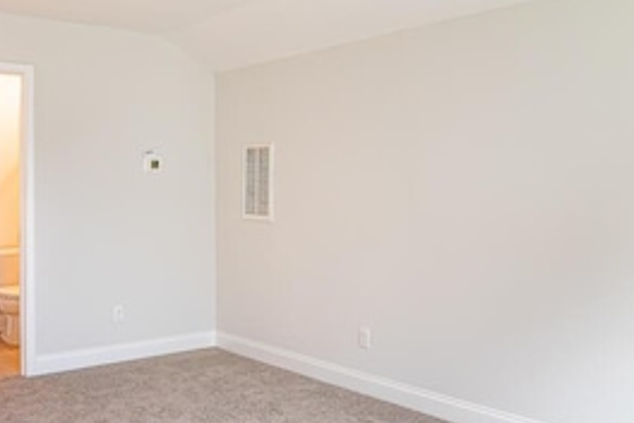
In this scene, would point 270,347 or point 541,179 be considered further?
point 270,347

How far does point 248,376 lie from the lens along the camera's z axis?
4.97 meters

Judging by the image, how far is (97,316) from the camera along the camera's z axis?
5.19 m

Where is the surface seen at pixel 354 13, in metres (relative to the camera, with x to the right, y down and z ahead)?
(0.21, -1.19, 4.31)

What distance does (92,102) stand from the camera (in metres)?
5.13

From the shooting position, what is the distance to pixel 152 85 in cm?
545

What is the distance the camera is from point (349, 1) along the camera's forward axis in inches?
165

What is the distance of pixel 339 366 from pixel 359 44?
2.10 meters

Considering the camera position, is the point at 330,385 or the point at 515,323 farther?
the point at 330,385

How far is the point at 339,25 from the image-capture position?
449 cm

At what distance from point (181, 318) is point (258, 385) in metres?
1.18

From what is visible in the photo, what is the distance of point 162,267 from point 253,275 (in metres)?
0.72

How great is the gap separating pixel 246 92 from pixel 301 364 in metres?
2.07

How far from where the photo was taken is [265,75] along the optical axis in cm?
532

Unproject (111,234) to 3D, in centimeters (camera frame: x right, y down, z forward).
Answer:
(-154, 17, 525)

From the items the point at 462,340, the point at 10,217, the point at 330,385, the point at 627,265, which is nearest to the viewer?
the point at 627,265

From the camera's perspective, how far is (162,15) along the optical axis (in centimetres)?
484

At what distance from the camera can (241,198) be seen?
5547mm

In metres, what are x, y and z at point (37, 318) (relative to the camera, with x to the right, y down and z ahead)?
(-1.95, 0.74, 4.88)

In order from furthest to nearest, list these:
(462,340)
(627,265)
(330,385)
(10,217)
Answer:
(10,217) → (330,385) → (462,340) → (627,265)

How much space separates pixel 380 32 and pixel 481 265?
1.55m

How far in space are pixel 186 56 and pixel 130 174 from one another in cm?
106
